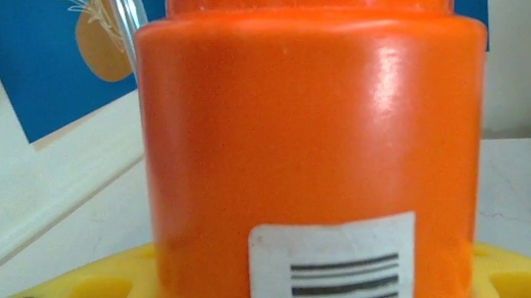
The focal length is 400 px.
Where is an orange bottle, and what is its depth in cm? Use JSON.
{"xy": [310, 69], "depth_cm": 4.9}
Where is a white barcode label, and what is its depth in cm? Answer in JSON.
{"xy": [333, 286], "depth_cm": 5.4}
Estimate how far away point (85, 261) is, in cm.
51.2
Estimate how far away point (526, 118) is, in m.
0.65
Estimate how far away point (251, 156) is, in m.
0.05
